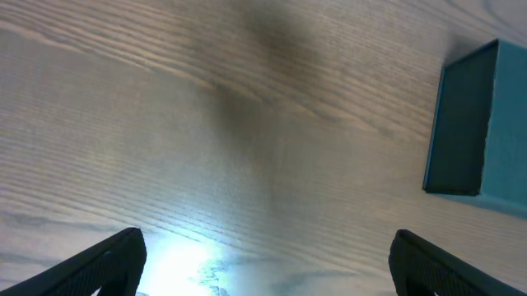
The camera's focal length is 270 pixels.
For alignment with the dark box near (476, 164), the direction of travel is right.
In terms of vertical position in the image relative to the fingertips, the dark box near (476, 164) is further up.
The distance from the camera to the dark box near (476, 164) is 0.291 m.
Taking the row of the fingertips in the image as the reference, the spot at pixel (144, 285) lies below it.
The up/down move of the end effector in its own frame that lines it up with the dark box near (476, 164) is 0.072 m down.
